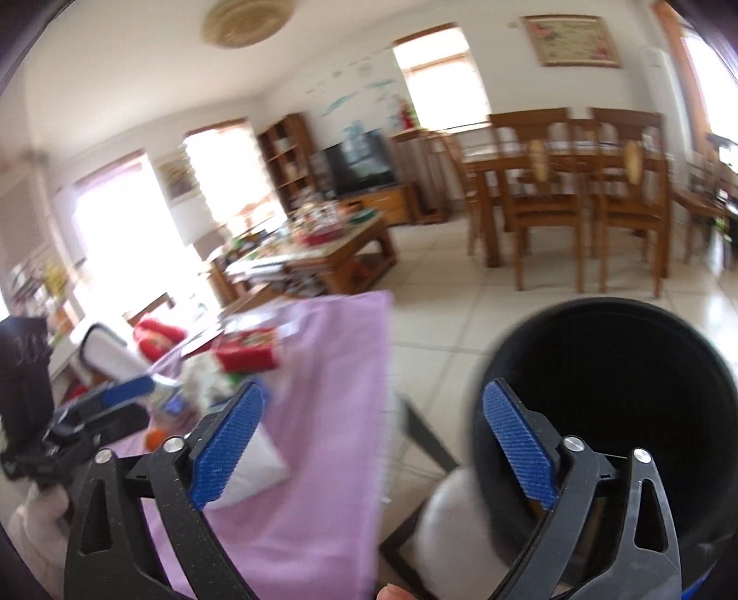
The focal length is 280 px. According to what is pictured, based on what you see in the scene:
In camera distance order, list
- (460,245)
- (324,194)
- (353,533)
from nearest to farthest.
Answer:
(353,533)
(460,245)
(324,194)

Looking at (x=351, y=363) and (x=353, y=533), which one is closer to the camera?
(x=353, y=533)

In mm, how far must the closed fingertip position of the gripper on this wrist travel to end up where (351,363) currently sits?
189

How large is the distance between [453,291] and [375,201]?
2021 mm

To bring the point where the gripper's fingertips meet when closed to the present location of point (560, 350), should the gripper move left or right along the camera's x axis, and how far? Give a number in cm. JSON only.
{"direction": "right", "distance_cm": 20.3}

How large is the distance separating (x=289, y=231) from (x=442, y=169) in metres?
1.92

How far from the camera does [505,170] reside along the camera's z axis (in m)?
1.25

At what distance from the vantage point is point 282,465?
21.8 cm

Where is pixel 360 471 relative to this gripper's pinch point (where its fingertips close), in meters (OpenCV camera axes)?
(-0.008, 0.088, 0.065)

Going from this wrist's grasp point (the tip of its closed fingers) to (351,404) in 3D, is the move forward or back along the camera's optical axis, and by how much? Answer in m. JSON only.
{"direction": "forward", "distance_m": 0.132}

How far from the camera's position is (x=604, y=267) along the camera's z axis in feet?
3.96

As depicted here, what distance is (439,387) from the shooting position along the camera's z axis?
117.3 cm

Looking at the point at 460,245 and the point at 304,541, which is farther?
the point at 460,245

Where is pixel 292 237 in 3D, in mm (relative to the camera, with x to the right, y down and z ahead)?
(-675, -620, 2372)

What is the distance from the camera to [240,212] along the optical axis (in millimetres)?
3618

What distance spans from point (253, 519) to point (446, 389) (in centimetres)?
107.5

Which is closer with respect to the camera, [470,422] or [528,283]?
[470,422]

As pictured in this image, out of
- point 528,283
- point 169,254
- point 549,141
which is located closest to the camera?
point 549,141

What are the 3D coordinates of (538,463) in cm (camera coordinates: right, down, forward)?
(4.9, 4.5, 6.4)

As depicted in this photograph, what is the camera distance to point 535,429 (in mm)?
74

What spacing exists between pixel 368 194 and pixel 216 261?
196.0 centimetres

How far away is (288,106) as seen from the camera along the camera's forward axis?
3529mm

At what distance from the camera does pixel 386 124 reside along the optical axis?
3098mm

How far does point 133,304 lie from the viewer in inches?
97.82

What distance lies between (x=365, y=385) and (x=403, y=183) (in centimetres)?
324.8

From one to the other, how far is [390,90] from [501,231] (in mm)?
2264

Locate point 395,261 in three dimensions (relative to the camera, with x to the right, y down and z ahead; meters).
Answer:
(0.214, -0.403, 2.412)
